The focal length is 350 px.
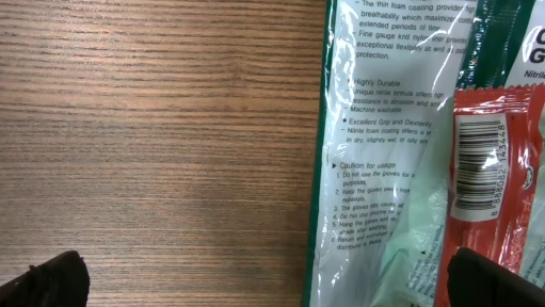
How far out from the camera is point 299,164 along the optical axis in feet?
0.49

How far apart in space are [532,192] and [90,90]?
0.526 ft

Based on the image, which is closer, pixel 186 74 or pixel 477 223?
pixel 477 223

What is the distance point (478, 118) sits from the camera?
9.7cm

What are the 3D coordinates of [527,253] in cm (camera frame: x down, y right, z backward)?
(3.6, 9.2, -12.5)

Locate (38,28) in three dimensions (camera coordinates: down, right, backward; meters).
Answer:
(-0.048, -0.090, -0.130)

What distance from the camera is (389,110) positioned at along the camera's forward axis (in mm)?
132

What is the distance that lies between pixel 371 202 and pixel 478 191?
4.6 cm

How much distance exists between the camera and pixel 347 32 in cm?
12.4

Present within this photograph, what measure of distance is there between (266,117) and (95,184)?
7.9 centimetres

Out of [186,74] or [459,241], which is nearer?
[459,241]

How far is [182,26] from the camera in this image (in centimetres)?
13.2

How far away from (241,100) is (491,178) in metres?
0.09

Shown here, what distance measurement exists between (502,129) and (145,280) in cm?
15.5

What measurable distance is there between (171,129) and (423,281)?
0.12 meters

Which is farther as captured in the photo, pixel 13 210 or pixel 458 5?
pixel 13 210

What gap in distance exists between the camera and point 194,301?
0.545 feet

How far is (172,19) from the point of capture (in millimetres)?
131

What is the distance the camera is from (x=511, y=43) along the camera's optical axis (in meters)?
0.13

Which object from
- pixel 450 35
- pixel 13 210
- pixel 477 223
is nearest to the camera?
pixel 477 223

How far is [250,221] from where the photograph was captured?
6.13 inches

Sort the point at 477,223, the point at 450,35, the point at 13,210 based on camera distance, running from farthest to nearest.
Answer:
the point at 13,210 → the point at 450,35 → the point at 477,223

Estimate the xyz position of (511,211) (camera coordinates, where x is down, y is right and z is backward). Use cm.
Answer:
(1.8, 7.2, -10.5)
